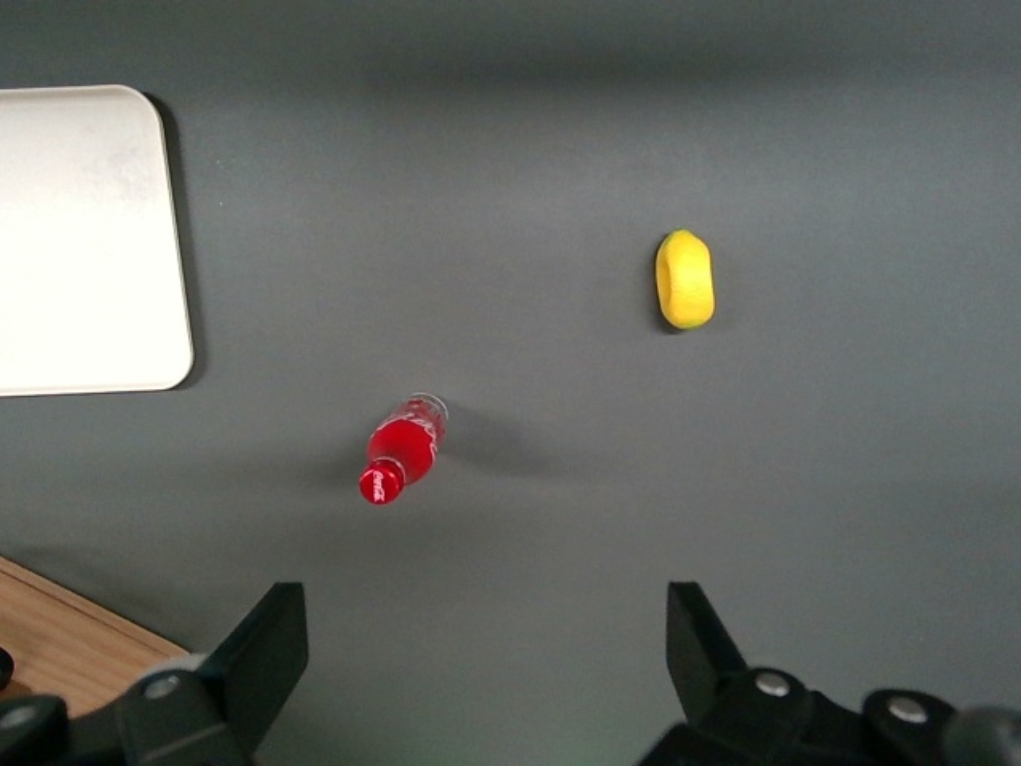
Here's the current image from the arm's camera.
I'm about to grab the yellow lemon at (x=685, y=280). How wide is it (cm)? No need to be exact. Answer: 5
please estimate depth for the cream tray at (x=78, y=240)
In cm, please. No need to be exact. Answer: 56
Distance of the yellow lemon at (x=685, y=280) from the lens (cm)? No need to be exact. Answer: 52
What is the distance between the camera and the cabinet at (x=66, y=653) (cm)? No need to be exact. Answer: 56
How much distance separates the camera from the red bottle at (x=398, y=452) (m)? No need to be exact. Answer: 0.44
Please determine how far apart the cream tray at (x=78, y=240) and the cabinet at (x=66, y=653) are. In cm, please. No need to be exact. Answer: 38
